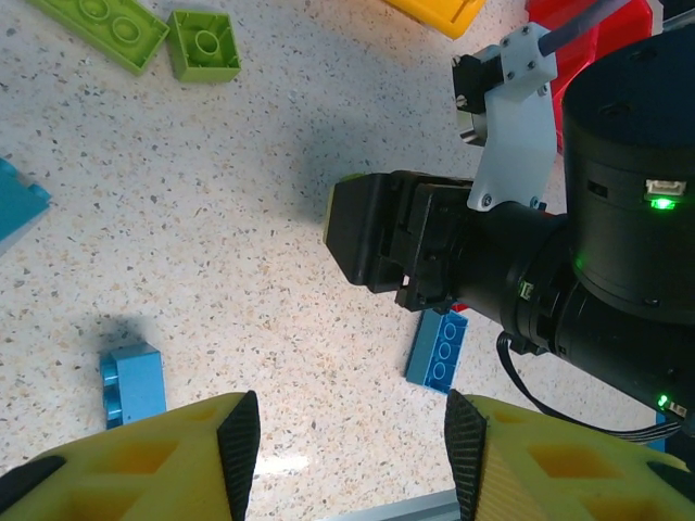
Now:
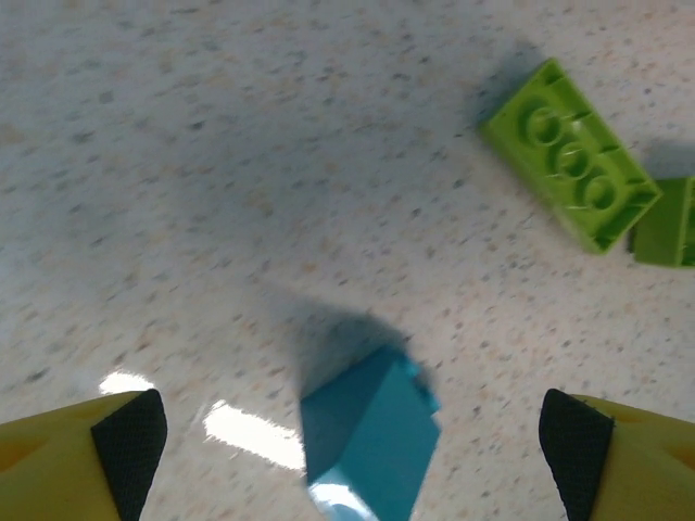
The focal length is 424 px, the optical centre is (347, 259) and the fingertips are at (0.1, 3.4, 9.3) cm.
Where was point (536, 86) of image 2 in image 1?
out of view
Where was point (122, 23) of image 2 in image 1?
out of view
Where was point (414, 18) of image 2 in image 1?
out of view
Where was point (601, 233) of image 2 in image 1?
[139, 59]
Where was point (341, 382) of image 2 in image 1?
out of view
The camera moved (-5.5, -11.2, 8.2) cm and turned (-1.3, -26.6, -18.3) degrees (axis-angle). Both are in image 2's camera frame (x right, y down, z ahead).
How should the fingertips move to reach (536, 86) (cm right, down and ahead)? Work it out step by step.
Same point in image 1: out of view, so can't triangulate
Depth by eye ≈ 14.2 cm
Right of the camera = (x - centre x) × depth / focal length = (536 - 347) × 14.2 / 424 = 6.3 cm
Down from the camera = (y - centre y) × depth / focal length = (86 - 259) × 14.2 / 424 = -5.8 cm
Offset = (right, down, depth) - fingertips = (6.3, -5.8, 14.2) - (0.1, 3.4, 9.3) = (6.2, -9.2, 4.9) cm
Would closing now pinch that exact spot? no
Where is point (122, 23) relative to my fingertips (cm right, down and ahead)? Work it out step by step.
Same point in image 1: out of view, so can't triangulate
Depth by eye ≈ 13.1 cm
Right of the camera ≈ -7.1 cm
Down from the camera ≈ -7.4 cm
Offset = (right, down, depth) - fingertips = (-7.1, -7.4, 13.1) - (0.1, 3.4, 9.3) = (-7.2, -10.8, 3.8) cm
Would closing now pinch that exact spot? no
